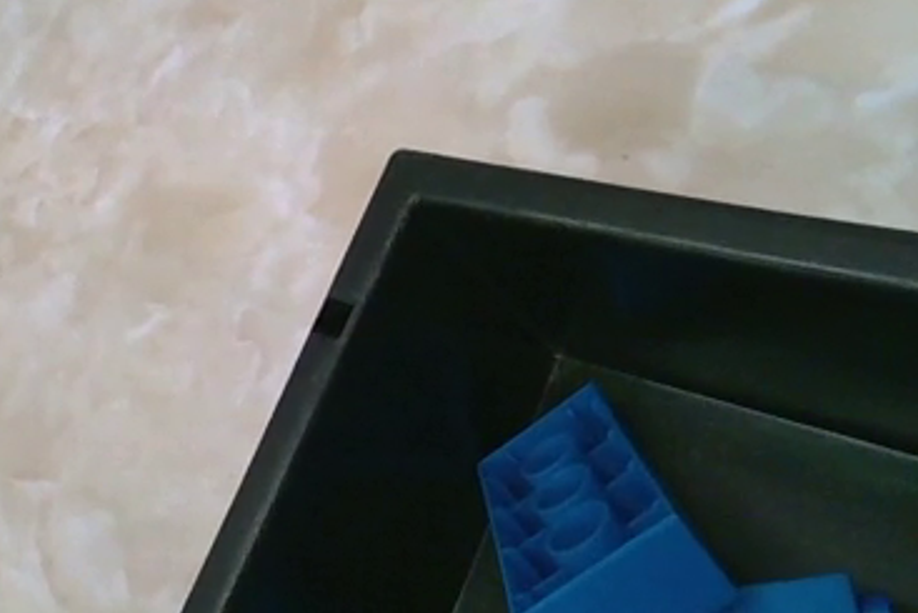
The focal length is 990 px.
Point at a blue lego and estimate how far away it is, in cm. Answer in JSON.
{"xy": [611, 576], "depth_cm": 15.8}
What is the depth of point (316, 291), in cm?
28.8
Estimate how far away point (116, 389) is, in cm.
31.7
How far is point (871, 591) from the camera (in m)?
0.186
